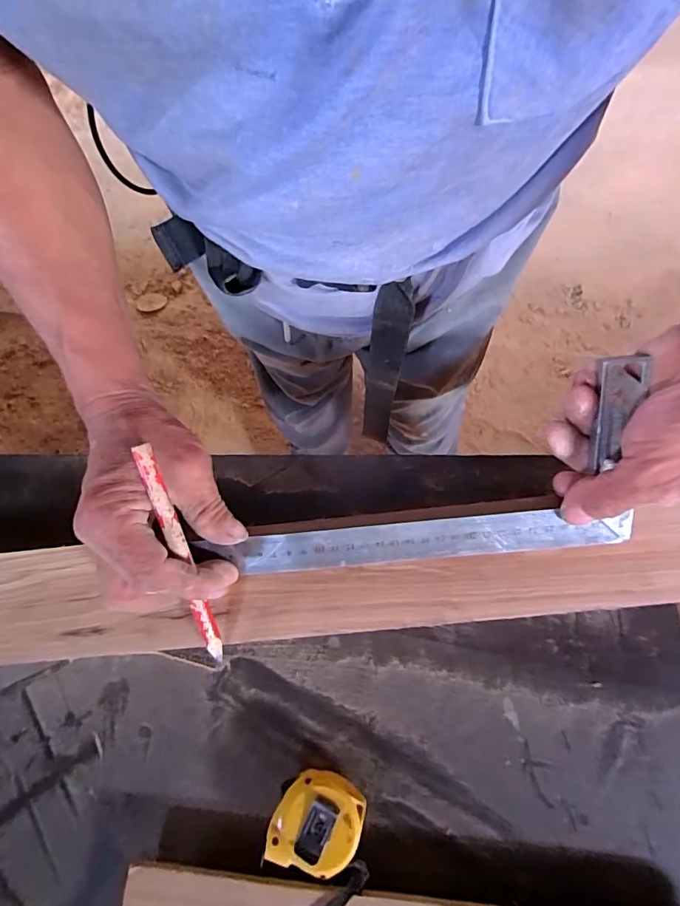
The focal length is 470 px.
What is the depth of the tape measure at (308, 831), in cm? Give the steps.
Edge pixels: (336, 772), (303, 873)
Actual size ≈ 7.3 cm
Apparent size = √((336 - 303)² + (873 - 772)²) = 106 px
Depth = focal length · actual size / apparent size = 470 · 7.3 / 106 = 32.4 cm
